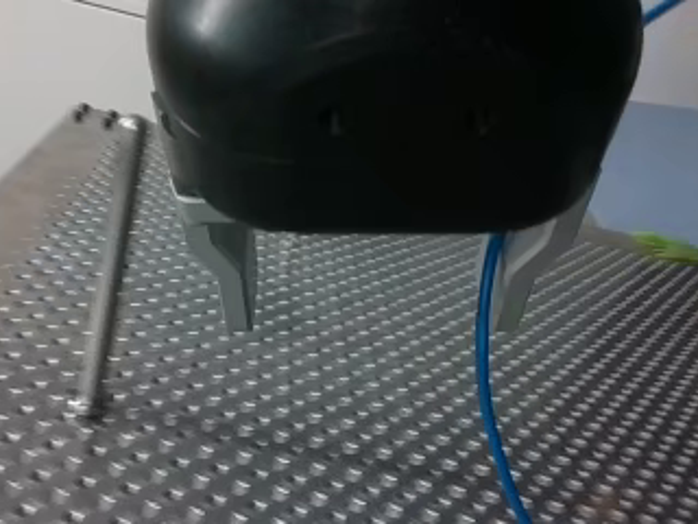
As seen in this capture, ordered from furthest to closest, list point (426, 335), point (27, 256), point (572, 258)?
point (572, 258)
point (426, 335)
point (27, 256)

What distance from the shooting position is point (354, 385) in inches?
16.55

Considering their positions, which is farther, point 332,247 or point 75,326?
point 332,247

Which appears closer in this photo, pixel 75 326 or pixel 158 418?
pixel 158 418

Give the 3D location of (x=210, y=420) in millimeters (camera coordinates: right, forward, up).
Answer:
(-75, 355, -86)

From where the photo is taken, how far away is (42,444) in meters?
0.308

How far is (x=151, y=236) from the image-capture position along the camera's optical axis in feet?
1.692

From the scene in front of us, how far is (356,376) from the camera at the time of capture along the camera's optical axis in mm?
429

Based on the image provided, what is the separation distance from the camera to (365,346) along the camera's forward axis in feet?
1.528

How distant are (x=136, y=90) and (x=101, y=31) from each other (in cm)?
10.8

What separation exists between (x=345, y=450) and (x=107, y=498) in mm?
132

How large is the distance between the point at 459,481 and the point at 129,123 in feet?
0.837

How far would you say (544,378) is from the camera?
49.5 cm

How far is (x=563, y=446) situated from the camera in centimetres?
42.9

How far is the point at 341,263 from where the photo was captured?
56.8 cm

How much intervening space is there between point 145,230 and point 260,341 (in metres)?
0.158

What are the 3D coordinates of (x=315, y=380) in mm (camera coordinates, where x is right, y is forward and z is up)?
(-21, 413, -75)

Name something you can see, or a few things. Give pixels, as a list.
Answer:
- blue cable [483,372]
